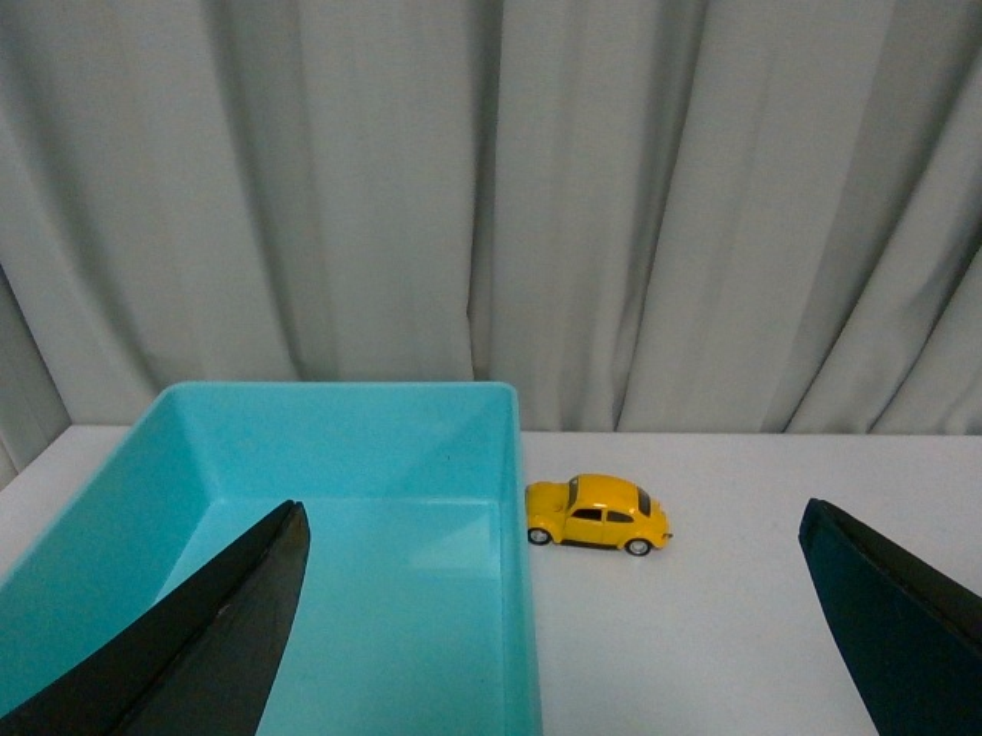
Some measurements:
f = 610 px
To bring the jaws onto the toy at (599, 514) vertically in the wrist view, the gripper should travel 9 inches down.
The toy at (599, 514) lies ahead of the gripper tips, along the gripper axis, by 9 inches.
The toy at (599, 514) lies to the gripper's right.
